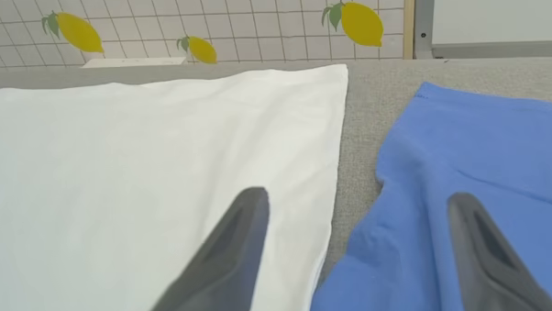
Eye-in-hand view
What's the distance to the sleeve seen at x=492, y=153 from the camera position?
In this image, the depth of the sleeve seen at x=492, y=153 is roughly 25.9 centimeters.
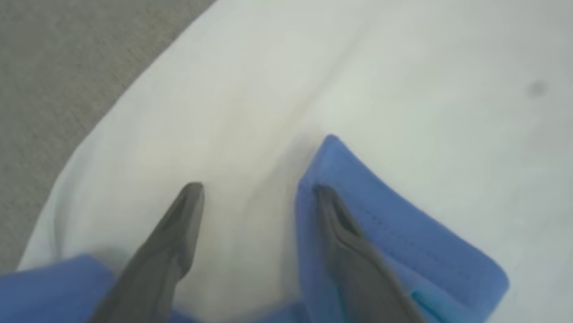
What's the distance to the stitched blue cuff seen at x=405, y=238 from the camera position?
In this image, the depth of the stitched blue cuff seen at x=405, y=238 is roughly 10.0 centimeters.
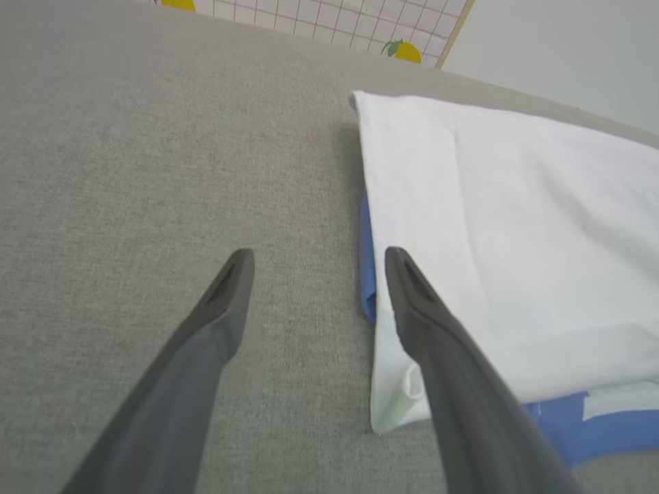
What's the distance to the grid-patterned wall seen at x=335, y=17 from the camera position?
In this image, the depth of the grid-patterned wall seen at x=335, y=17 is roughly 78.9 centimeters.
